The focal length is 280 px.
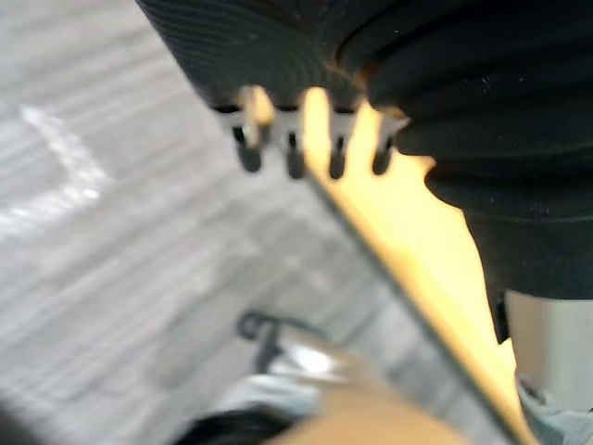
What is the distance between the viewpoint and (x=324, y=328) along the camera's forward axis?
56.5cm

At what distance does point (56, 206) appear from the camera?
0.530 metres

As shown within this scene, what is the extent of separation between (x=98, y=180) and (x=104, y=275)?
0.195 m

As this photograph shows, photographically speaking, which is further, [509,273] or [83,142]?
[83,142]

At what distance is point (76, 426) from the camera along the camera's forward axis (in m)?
0.440

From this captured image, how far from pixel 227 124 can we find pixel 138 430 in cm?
55.4

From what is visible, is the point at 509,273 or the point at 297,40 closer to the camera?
the point at 297,40

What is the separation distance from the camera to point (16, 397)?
43.3 centimetres

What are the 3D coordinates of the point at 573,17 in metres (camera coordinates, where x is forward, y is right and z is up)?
(0.043, 0.043, 0.034)

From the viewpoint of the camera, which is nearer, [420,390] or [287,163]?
[287,163]

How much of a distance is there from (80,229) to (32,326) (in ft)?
0.581

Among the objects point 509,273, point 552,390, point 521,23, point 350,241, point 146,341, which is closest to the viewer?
point 521,23

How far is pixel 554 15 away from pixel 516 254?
6.4 centimetres

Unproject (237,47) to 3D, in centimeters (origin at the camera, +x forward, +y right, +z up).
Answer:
(7.3, -1.7, 4.8)

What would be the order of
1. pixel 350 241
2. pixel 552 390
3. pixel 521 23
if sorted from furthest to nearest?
pixel 350 241
pixel 552 390
pixel 521 23

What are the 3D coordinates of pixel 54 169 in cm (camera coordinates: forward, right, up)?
(55.1, -49.4, 12.4)

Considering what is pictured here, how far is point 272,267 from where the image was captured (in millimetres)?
577

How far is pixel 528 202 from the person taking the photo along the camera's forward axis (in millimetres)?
61

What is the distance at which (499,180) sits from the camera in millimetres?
69

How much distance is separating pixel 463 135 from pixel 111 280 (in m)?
0.603

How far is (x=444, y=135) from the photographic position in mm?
63

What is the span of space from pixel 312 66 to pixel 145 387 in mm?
572

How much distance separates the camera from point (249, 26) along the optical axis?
6.5 cm
